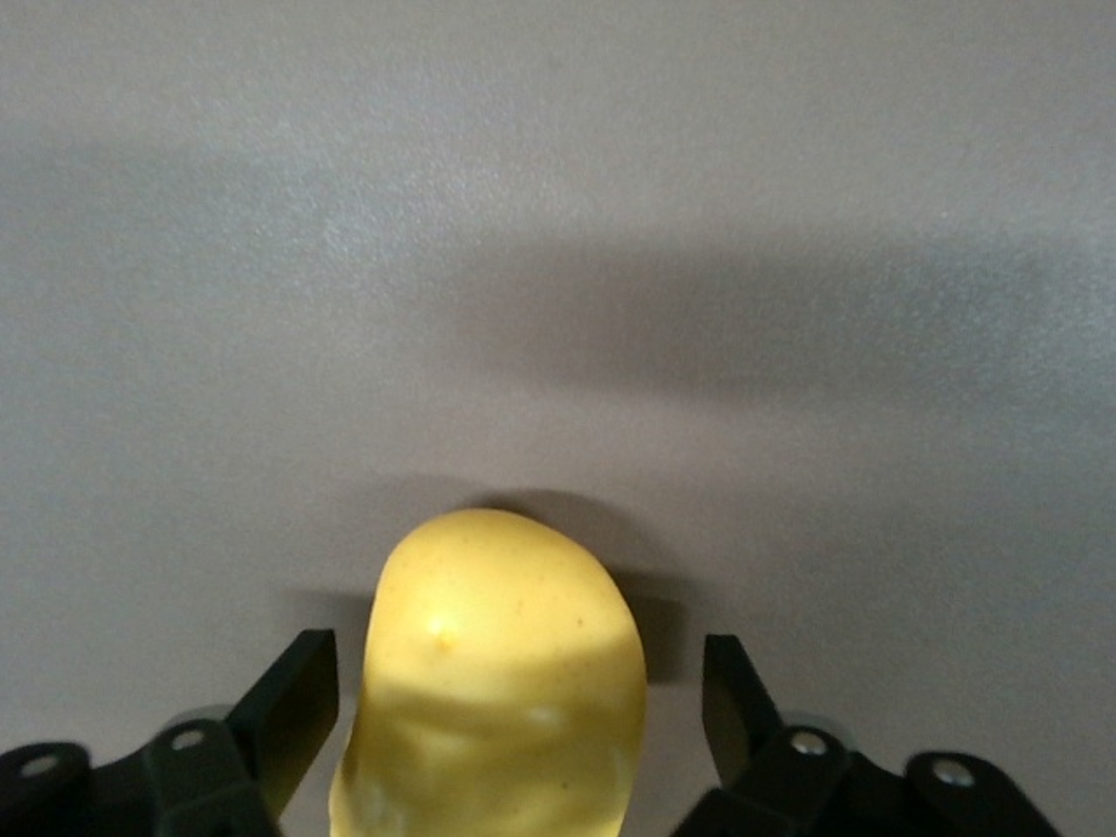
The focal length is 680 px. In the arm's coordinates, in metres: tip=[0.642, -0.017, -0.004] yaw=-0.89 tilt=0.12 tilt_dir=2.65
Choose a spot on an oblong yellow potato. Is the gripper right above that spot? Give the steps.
Oblong yellow potato: pixel (497, 728)
Going straight down, the gripper lands at: (521, 681)
Error right in the image ~ 0.004 m
Error up in the image ~ 0.016 m (measured parallel to the ground, though from here the point appears below the landing spot)
Image right, in the arm's axes = (cos(yaw), sin(yaw)) = (cos(-0.89), sin(-0.89)) = (0.629, -0.777)
Image up, in the arm's axes = (-sin(yaw), cos(yaw)) = (0.777, 0.629)
Move = error right * image right + error up * image up = 0.004 * (0.629, -0.777) + 0.016 * (0.777, 0.629) = (0.015, 0.007) m
New position = tip + move = (0.642, -0.017) + (0.015, 0.007) = (0.657, -0.010) m
Distance to move = sqrt(0.015**2 + 0.007**2) = 0.017 m
Lined up (within 0.02 m)? 0.017 < 0.02, so yes
